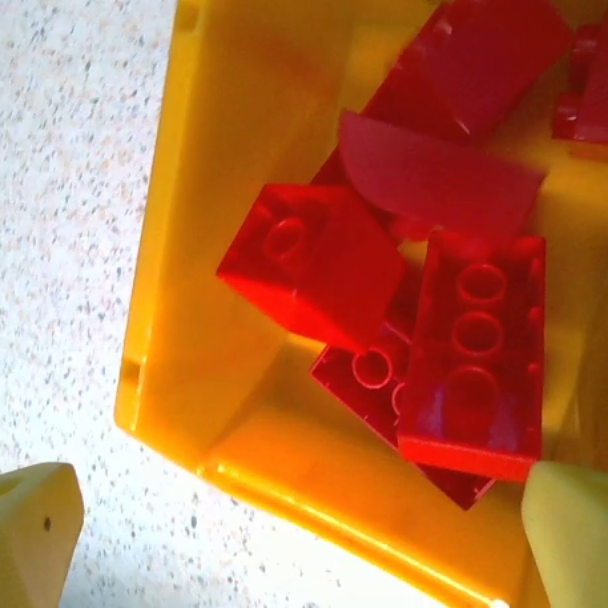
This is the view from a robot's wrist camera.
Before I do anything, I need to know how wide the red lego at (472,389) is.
2.9 centimeters.
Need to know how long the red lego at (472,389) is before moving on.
5.0 centimeters.
